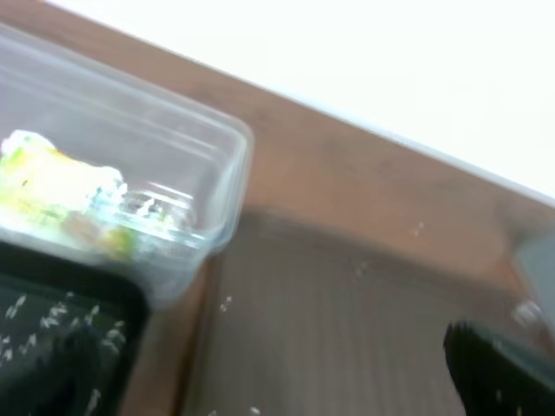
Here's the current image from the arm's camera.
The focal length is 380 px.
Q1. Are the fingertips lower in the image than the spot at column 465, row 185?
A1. Yes.

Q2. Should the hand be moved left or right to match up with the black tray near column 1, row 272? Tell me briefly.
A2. I'm going with left.

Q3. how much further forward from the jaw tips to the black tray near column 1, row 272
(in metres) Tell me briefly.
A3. 0.138 m forward.

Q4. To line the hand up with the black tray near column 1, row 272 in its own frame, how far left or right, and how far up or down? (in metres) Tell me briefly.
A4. Move the gripper 0.183 m left and 0.079 m down.

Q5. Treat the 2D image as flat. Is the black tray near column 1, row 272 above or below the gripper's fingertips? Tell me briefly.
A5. In the 2D image, the black tray near column 1, row 272 is above the gripper's fingertips.

